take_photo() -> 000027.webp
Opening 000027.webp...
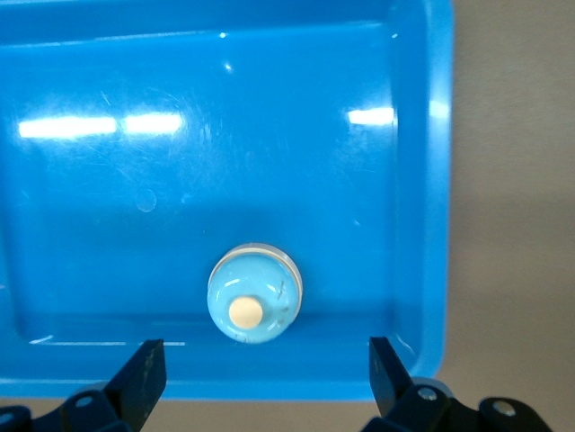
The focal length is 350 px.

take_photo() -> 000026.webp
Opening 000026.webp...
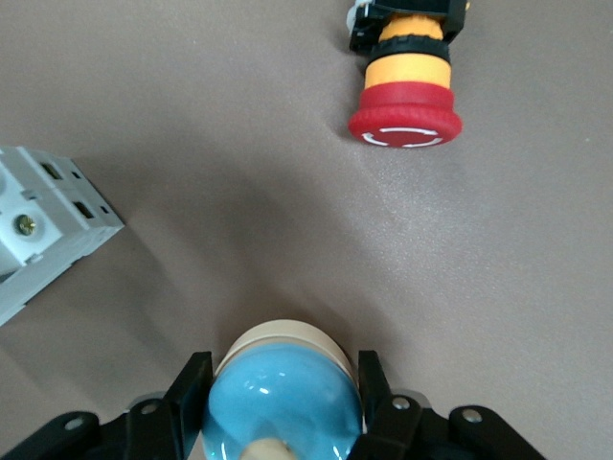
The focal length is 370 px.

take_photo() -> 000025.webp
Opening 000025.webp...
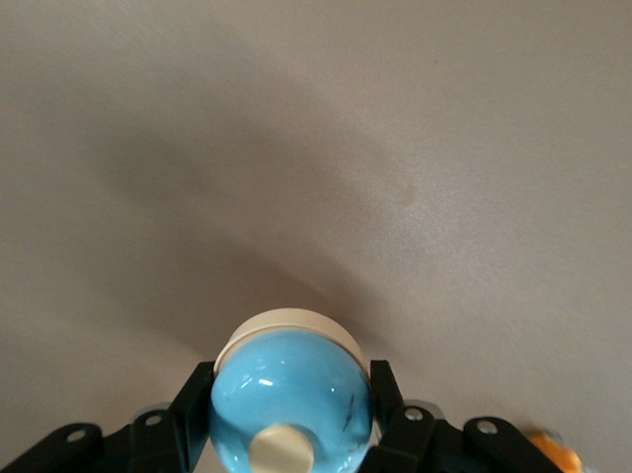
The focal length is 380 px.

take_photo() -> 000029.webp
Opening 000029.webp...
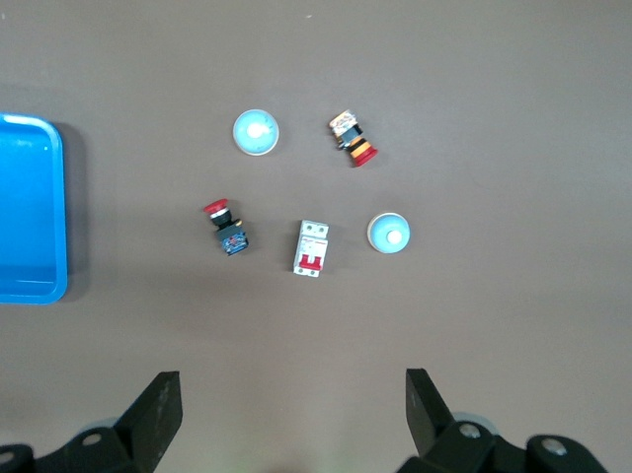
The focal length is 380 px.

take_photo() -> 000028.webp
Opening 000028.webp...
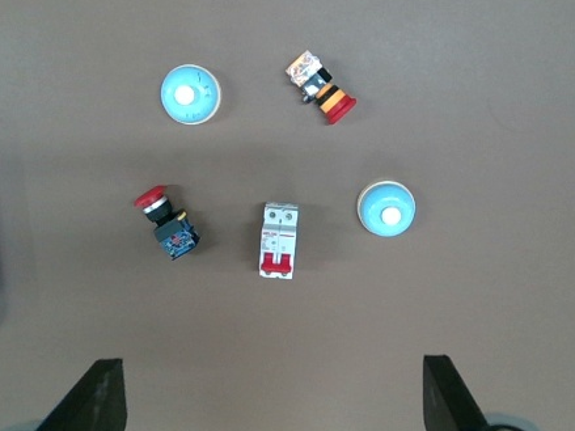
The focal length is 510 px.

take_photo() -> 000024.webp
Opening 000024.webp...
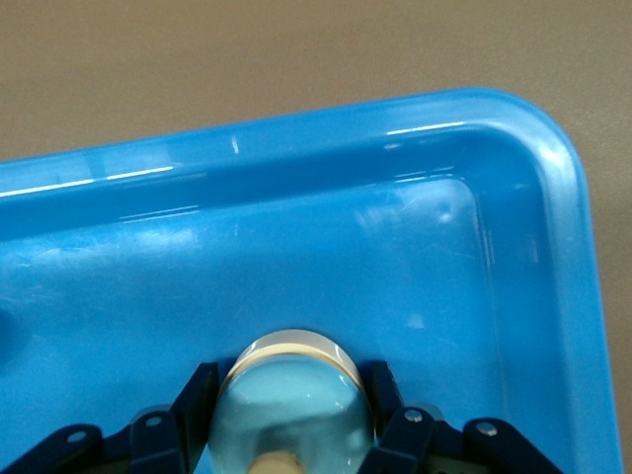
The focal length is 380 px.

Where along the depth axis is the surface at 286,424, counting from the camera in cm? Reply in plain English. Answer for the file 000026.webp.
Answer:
The range from the camera to the surface at 286,424 is 11.9cm.
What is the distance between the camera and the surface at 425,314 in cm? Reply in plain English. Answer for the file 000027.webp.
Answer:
The surface at 425,314 has a depth from the camera of 21.4cm.
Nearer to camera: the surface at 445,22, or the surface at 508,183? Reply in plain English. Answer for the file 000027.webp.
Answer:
In the depth comparison of the surface at 445,22 and the surface at 508,183, the closer one is the surface at 445,22.
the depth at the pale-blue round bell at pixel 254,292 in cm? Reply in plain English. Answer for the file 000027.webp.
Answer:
Along the camera's viewing axis, the pale-blue round bell at pixel 254,292 is 21.2cm out.
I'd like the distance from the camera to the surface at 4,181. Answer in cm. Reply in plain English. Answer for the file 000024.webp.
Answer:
The estimated depth of the surface at 4,181 from the camera is 12.3cm.
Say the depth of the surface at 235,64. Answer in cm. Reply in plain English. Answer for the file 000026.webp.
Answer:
The z-distance from the camera to the surface at 235,64 is 14.4cm.
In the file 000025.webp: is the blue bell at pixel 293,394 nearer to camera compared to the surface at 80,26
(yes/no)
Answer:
yes
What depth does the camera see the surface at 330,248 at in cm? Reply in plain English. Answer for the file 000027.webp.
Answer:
The camera sees the surface at 330,248 at a depth of 24.1cm.
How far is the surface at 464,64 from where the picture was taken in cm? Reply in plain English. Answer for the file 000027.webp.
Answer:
The surface at 464,64 is at a depth of 22.0cm.
